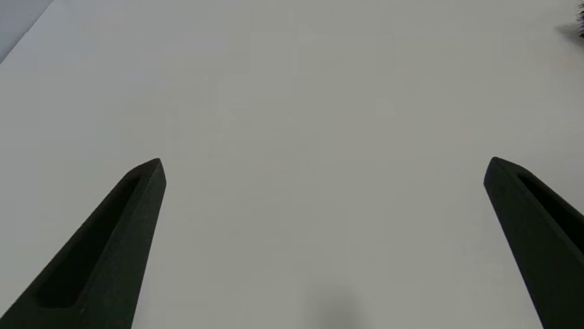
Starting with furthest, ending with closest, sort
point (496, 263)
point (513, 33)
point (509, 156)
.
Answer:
point (513, 33) → point (509, 156) → point (496, 263)

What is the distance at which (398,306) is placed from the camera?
0.644 feet

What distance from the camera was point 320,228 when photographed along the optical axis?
23.7 centimetres

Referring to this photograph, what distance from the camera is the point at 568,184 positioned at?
0.241 m

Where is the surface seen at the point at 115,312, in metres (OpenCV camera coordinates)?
(-0.034, 0.029, 0.081)

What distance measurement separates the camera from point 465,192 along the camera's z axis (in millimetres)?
245

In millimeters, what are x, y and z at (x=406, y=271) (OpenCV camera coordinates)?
(58, 54, 210)

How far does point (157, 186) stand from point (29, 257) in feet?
0.598

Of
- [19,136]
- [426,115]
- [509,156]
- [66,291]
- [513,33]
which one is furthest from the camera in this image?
[513,33]

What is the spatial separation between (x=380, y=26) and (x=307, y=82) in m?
0.119

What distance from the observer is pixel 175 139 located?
31.8cm

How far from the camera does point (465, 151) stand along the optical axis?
0.272m

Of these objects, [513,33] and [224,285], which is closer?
[224,285]

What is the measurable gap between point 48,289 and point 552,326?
3.94 inches

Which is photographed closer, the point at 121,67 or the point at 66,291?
the point at 66,291

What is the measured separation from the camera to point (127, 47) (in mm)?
451

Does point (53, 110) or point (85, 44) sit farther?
point (85, 44)

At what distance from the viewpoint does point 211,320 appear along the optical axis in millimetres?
202

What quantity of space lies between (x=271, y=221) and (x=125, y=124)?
0.167m

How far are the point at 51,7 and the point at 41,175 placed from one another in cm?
37.7

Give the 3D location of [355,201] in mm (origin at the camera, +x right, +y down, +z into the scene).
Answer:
(37, 22, 250)

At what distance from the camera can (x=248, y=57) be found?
1.321ft

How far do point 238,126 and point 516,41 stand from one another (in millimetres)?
253
